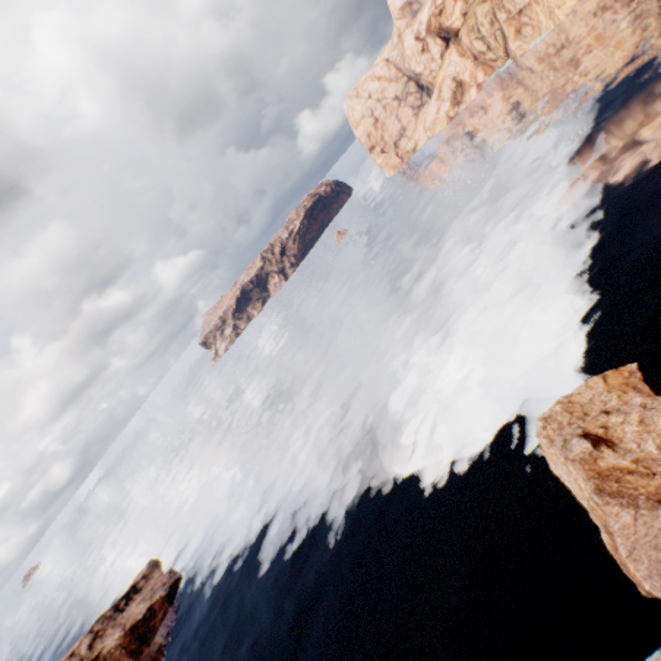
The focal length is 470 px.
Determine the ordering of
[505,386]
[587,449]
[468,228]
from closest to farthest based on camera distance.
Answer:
[587,449] < [505,386] < [468,228]

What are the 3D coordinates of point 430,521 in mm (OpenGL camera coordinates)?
(8444, -15445, -39033)

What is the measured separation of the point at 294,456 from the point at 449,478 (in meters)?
35.7

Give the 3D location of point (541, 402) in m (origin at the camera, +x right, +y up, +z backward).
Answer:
(16.83, -5.63, -36.06)

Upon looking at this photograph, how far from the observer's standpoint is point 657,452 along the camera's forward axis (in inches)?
1016

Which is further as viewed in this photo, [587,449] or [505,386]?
[505,386]

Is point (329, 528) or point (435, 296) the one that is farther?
point (435, 296)

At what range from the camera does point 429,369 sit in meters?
54.0

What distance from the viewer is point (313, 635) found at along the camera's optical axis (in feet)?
142

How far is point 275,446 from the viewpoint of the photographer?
81479 millimetres

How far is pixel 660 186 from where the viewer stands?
3875 cm

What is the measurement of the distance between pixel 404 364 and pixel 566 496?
31.5 m

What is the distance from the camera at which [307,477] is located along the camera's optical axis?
209ft

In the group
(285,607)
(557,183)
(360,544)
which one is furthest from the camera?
(557,183)

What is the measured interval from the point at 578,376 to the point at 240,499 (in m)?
60.9

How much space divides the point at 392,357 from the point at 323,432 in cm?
1474

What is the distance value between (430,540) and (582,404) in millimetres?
16101

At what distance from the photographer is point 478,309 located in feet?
173

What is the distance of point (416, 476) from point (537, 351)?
16.0m

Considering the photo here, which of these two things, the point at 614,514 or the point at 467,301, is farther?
the point at 467,301

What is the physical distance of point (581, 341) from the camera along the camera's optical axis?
36149 millimetres

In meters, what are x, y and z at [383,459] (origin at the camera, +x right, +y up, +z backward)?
(5.99, -13.53, -50.54)

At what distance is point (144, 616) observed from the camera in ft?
247
